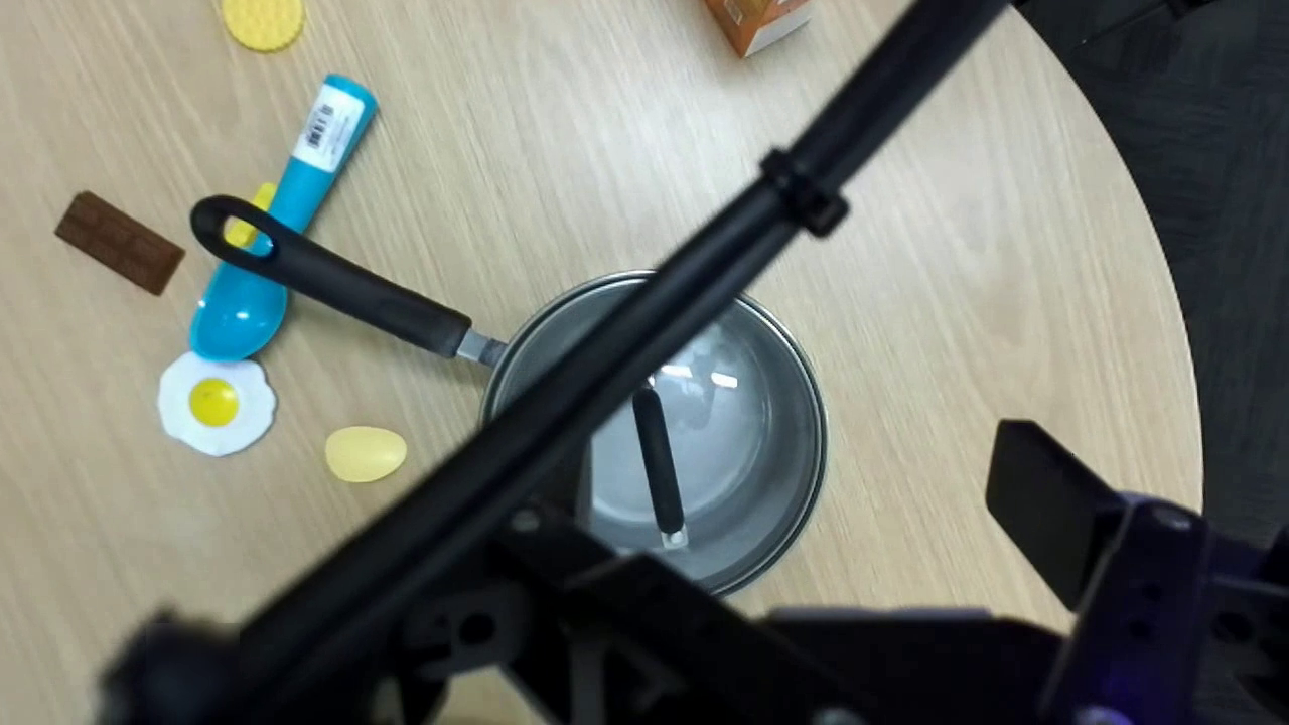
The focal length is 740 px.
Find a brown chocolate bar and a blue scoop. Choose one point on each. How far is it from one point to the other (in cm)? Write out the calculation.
Brown chocolate bar: pixel (118, 243), depth ≈ 43.6 cm
Blue scoop: pixel (303, 191), depth ≈ 41.9 cm
Difference in the image plane ≈ 12.0 cm
Depth difference = 43.6 - 41.9 = 1.7 cm
Total distance = √(difference in the image plane² + depth difference²) = √(12.0² + 1.7²) = 12.1 cm
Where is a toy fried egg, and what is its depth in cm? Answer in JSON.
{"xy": [248, 418], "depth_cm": 45.3}
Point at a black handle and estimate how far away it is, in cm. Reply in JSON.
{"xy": [657, 458], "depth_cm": 32.5}
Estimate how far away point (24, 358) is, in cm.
44.9
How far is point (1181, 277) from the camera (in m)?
1.254
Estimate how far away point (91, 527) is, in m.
0.462
